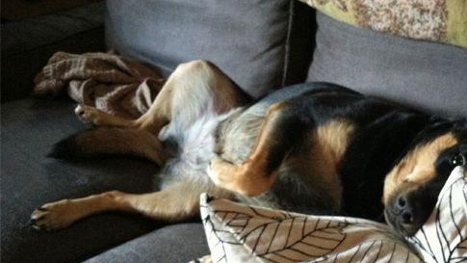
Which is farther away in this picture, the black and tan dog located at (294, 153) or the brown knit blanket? The brown knit blanket
